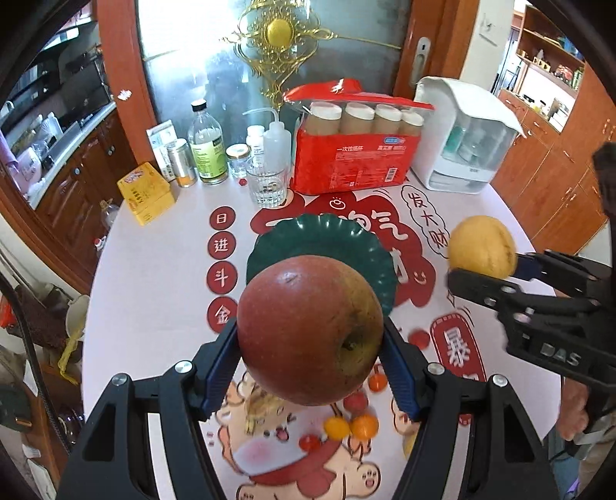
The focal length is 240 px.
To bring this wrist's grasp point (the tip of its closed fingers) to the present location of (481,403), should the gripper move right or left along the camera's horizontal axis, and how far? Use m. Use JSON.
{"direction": "right", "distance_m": 0.063}

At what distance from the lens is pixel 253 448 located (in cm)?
24.1

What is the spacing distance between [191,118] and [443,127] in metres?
0.58

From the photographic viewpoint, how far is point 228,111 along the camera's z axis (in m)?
0.46

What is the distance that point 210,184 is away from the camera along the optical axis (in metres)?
0.50

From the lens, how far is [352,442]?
254 millimetres

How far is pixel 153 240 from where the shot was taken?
410mm

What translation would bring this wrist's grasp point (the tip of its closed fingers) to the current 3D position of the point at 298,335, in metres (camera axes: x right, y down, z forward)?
(-0.003, -0.010, -0.053)

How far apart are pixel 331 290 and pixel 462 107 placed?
493mm

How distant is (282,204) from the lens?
1.565 feet

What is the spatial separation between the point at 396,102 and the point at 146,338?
2.030ft

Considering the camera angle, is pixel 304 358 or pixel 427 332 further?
pixel 427 332

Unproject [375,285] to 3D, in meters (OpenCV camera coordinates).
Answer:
(0.112, 0.040, 0.375)

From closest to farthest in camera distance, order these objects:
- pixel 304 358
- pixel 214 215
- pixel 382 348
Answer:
pixel 304 358 → pixel 382 348 → pixel 214 215

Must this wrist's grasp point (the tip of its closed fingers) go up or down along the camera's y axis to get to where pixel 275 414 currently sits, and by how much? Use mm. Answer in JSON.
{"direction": "down", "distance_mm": 175}

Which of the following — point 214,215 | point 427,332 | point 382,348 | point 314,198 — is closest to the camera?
point 382,348

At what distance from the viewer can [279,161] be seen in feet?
1.48

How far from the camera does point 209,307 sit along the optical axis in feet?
1.15

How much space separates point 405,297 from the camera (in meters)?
0.38

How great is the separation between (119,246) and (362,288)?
0.53m

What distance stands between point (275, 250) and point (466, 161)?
49.8cm

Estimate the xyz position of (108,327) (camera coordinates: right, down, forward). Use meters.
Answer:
(-0.361, 0.121, 0.306)

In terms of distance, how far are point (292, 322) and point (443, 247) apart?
475 millimetres

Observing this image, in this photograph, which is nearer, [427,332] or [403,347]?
[403,347]

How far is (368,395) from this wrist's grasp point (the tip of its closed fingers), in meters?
0.24

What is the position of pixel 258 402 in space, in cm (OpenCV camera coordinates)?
(-6.0, 17.8, 25.4)

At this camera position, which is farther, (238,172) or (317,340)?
(238,172)
